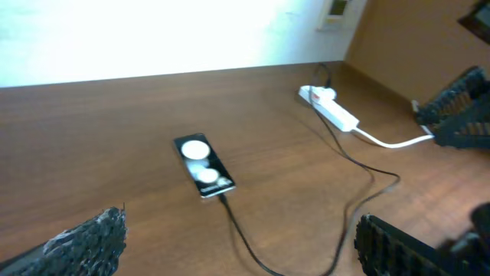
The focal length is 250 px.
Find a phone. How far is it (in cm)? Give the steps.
Position in the image: (210, 175)
Endpoints: (188, 172), (217, 156)
Apparent size = sqrt((217 - 188)**2 + (172 - 156)**2) = 33 px
Actual size ~ 6.9 cm
Distance = focal length * actual size / apparent size = 250 * 6.9 / 33 = 52.3 cm
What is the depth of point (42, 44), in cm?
57.6
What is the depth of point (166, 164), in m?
0.491
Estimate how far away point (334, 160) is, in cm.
59.8
